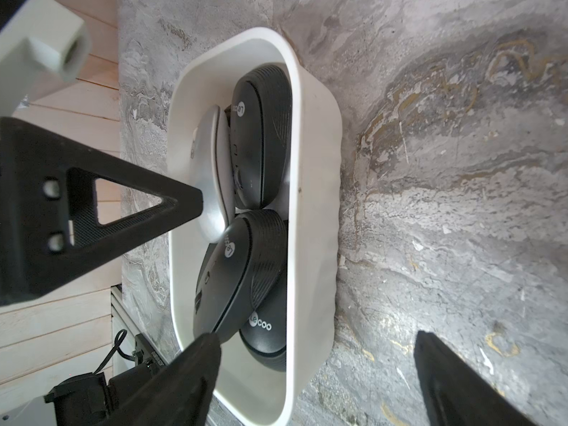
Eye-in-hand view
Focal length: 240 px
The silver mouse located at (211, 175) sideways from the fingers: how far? About 3.1 in to the left.
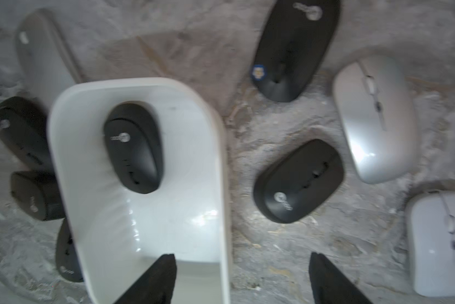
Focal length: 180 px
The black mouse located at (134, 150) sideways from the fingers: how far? About 4.7 in to the left.
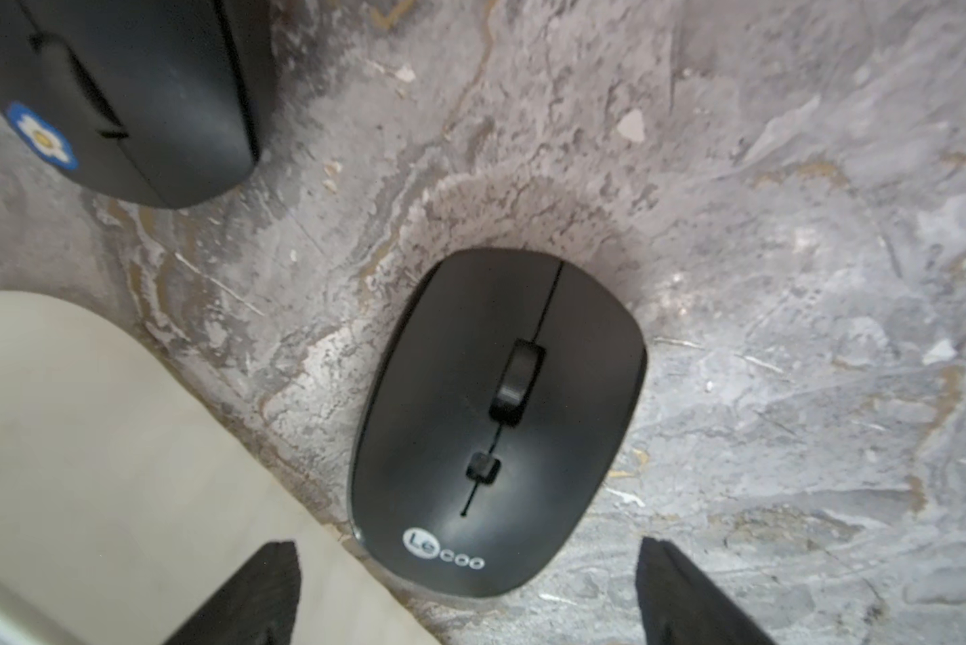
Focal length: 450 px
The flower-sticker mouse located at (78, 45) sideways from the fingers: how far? About 2.6 in to the left.
